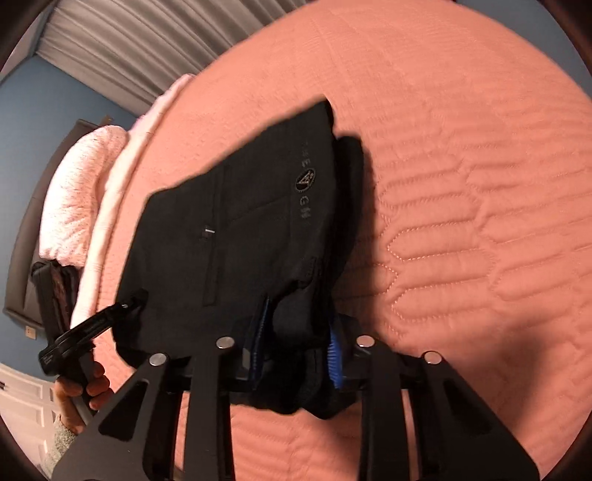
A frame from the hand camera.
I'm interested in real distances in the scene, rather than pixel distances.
Operator: Pixel (196, 122) to pixel (369, 155), how far? No need to be exact.
Robot: ~46 cm
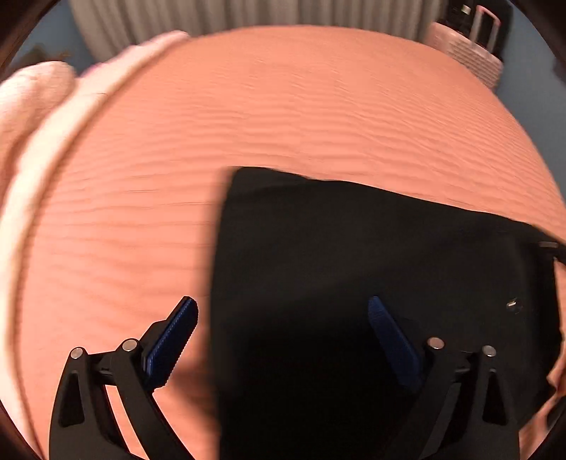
Operator: Pixel (119, 358) to pixel (145, 171), how far? No need to be exact.
Robot: ~18 cm
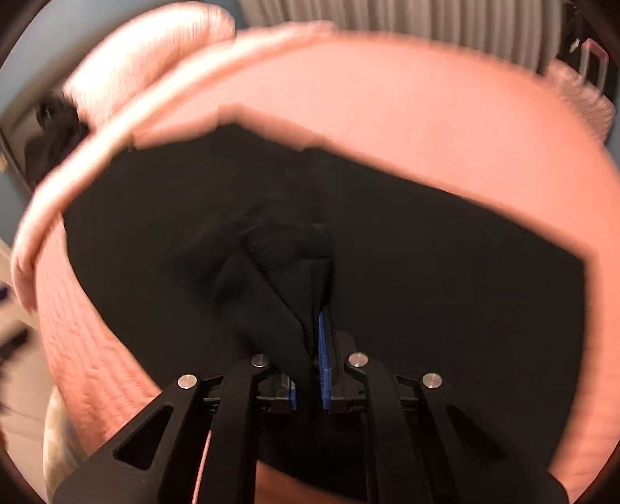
Operator: Pixel (452, 115) to pixel (134, 285), how far? No need to be exact.
Robot: ~43 cm
